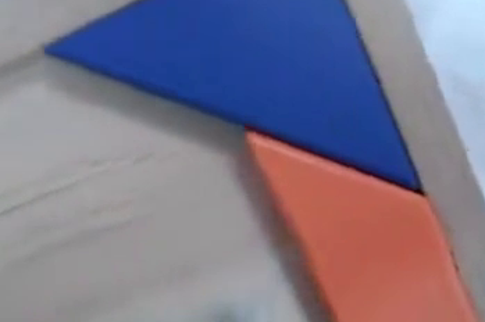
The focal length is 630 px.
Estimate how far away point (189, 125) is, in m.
0.116
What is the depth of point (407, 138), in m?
0.115
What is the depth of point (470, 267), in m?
0.121
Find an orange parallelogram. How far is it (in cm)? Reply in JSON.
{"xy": [385, 261], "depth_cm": 11.7}
